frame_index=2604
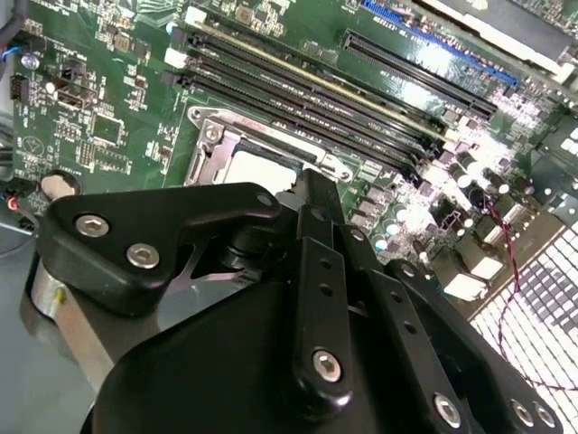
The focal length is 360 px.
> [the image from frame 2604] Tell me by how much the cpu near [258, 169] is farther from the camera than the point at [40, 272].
~0.137 metres
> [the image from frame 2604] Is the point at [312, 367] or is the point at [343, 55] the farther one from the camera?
the point at [343, 55]
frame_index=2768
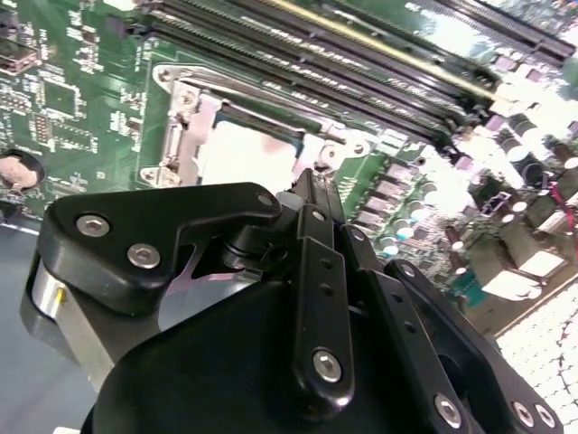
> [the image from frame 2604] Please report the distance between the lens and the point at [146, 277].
~0.069 metres
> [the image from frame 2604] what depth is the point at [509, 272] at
~0.221 metres
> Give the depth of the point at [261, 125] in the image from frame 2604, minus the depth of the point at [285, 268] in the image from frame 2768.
0.106 metres
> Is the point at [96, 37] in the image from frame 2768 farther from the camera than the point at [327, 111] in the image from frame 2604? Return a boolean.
false
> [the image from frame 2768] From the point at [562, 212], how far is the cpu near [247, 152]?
~0.156 metres
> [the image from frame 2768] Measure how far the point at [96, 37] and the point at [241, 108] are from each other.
~0.066 metres
